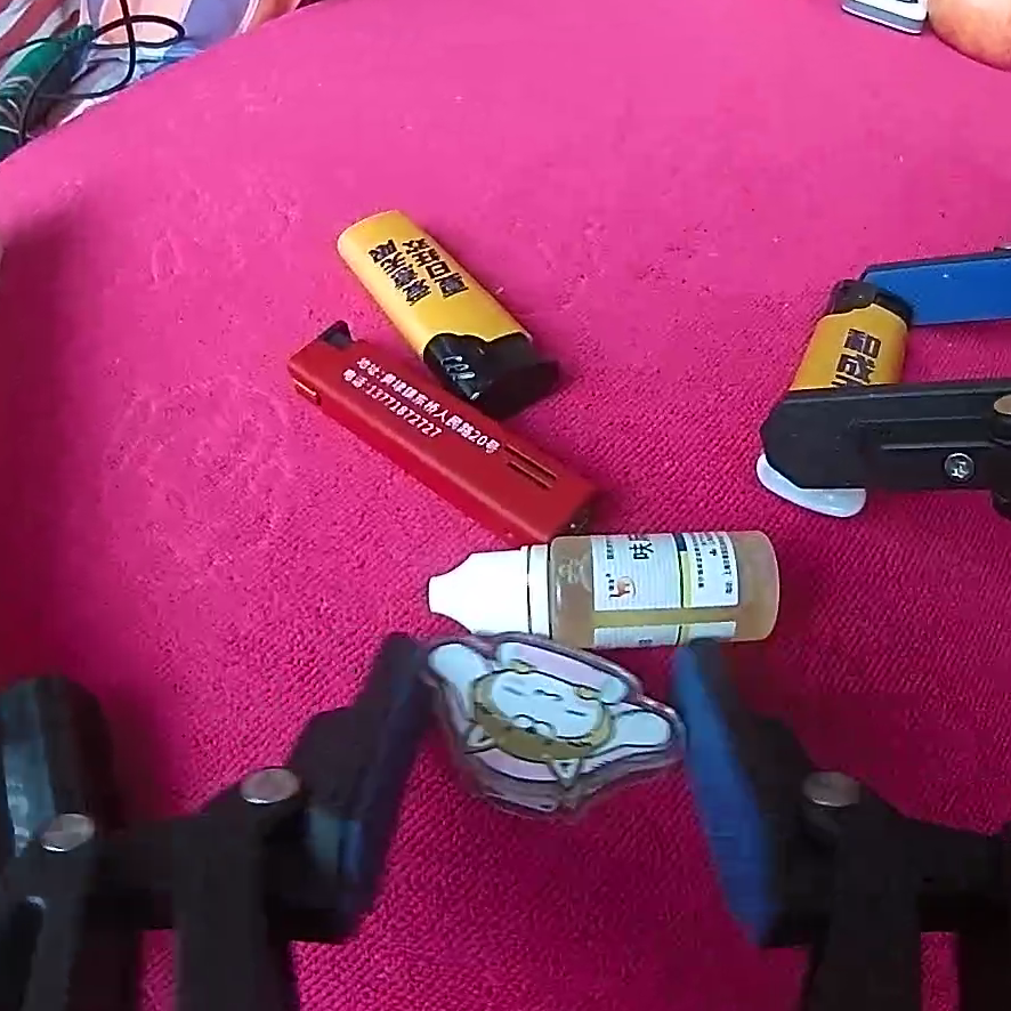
Is a rightward move in the image the correct choice for getting from the black charger plug located at (32, 771) to the red lighter located at (443, 441)? Answer: yes
To close the gap between the apple located at (991, 7) and the black charger plug located at (32, 771) by moving only the black charger plug located at (32, 771), which way should the arm slide it in the image, right or left? Answer: right
Would turning the camera right swing it toward or away from the apple located at (991, 7)? Answer: toward
Using a heat-style depth colormap where near is light and far is dark, would the apple located at (991, 7) or the red lighter located at (443, 441) be the darker patch? Answer the red lighter located at (443, 441) or the apple located at (991, 7). Answer: the apple
If someone named the wrong side of the red lighter located at (443, 441) for the small dropper bottle located at (614, 595) from the camera's view, which side would a correction say: right or left? Answer: right
To drag a selection box from the center of the apple located at (991, 7) to the center of the red lighter located at (443, 441) in top-origin pixel coordinates, would the y displacement be positive or negative? Answer: positive
